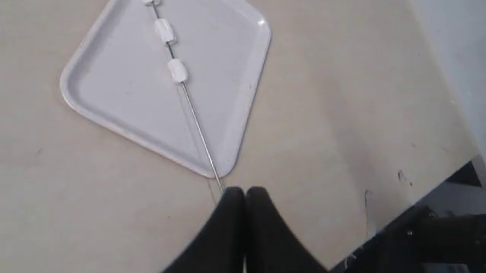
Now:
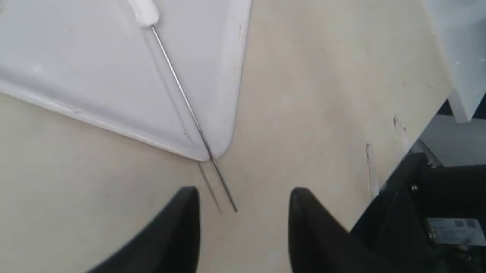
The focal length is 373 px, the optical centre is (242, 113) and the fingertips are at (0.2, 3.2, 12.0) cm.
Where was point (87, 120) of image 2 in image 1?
[133, 139]
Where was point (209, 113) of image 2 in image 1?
[218, 144]
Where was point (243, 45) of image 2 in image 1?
[251, 98]
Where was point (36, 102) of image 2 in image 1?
[103, 124]
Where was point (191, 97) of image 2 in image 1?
[205, 131]
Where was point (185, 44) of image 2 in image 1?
[206, 95]
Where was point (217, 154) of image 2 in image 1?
[221, 175]
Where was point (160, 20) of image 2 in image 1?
[189, 79]
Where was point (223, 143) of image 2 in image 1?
[226, 167]
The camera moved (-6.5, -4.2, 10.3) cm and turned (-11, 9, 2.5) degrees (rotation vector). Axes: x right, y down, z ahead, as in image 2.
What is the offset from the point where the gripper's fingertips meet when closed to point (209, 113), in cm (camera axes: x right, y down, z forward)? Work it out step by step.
Same point in image 1: (218, 144)
Lens distortion: small
Without the rotation = (218, 144) rotated by (11, -9, -2.5) degrees = (158, 74)
Parallax in x = 158 - 209 = -51 px
Pixels from centre = 158 - 242 = -84 px
Depth = (focal length * move right - pixels from centre * move ahead) / parallax = (373 * (-6.5) - (-84) * 10.3) / (-51) = (-2424.5 - (-865.2)) / (-51) = -1559.3 / (-51) = 30.6 cm
Right of the camera = (x - centre x) * depth / focal length = (209 - 242) * 30.6 / 373 = -2.7 cm
Down from the camera = (y - centre y) * depth / focal length = (113 - 113) * 30.6 / 373 = 0.0 cm
From the fingertips = (right, down, depth) - fingertips = (-2.7, 0.0, 30.6) - (0.2, 3.2, 12.0) = (-2.9, -3.2, 18.6) cm
Is that point where the fingertips would close? no
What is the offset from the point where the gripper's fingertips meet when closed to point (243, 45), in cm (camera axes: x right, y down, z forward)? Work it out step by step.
Same point in image 1: (251, 98)
Lens distortion: small
Without the rotation = (251, 98) rotated by (11, -9, -2.5) degrees = (189, 25)
Parallax in x = 189 - 243 = -54 px
Pixels from centre = 189 - 242 = -53 px
Depth = (focal length * move right - pixels from centre * move ahead) / parallax = (373 * (-6.5) - (-53) * 10.3) / (-54) = (-2424.5 - (-545.9)) / (-54) = -1878.6 / (-54) = 34.8 cm
Right of the camera = (x - centre x) * depth / focal length = (243 - 242) * 34.8 / 373 = 0.1 cm
Down from the camera = (y - centre y) * depth / focal length = (45 - 113) * 34.8 / 373 = -6.3 cm
From the fingertips = (right, down, depth) - fingertips = (0.1, -6.3, 34.8) - (0.2, 3.2, 12.0) = (-0.1, -9.5, 22.8) cm
Is that point where the fingertips would close? no
